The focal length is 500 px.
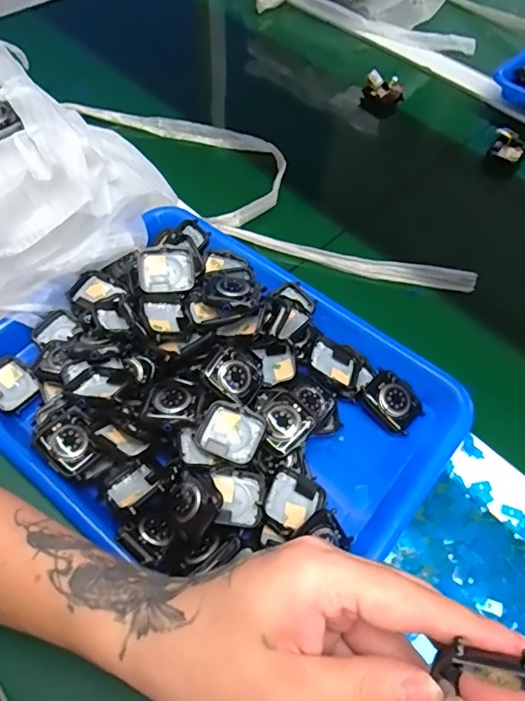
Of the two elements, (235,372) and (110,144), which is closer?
(235,372)

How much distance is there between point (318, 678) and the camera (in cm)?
17.9

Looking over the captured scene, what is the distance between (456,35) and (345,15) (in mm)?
151

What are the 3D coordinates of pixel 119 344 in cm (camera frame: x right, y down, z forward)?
(-10.6, -0.5, 37.3)

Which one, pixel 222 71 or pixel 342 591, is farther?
pixel 222 71

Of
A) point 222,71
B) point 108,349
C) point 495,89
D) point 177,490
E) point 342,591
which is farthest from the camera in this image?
point 222,71

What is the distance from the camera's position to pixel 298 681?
177mm

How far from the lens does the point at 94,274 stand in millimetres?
425

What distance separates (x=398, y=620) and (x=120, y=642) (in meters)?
0.108

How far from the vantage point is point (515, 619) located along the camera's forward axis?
1.053 feet

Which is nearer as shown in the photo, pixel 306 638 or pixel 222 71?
pixel 306 638

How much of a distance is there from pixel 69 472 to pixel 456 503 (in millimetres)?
270

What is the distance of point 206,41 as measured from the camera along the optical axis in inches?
36.59

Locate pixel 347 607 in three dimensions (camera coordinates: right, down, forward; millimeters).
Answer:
(30, 92, 180)

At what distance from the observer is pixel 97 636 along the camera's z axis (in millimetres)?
202

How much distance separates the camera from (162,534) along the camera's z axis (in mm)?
322

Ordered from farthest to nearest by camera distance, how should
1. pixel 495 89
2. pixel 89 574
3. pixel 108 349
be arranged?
pixel 495 89, pixel 108 349, pixel 89 574

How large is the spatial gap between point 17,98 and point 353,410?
1.128 ft

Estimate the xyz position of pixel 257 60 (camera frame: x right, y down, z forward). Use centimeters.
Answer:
(-0.9, -51.3, 88.9)

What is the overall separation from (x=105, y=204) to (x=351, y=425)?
10.53 inches

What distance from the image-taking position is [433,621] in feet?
0.594

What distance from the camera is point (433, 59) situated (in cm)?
65.1

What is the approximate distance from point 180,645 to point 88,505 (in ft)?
0.599
